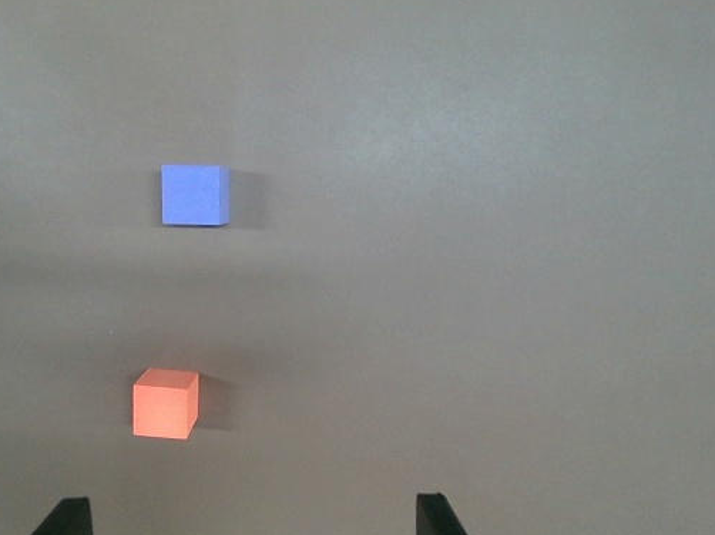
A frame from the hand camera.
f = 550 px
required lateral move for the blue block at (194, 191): Left.
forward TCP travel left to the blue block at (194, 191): 41 centimeters.
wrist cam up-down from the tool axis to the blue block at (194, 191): Up by 13 centimeters.
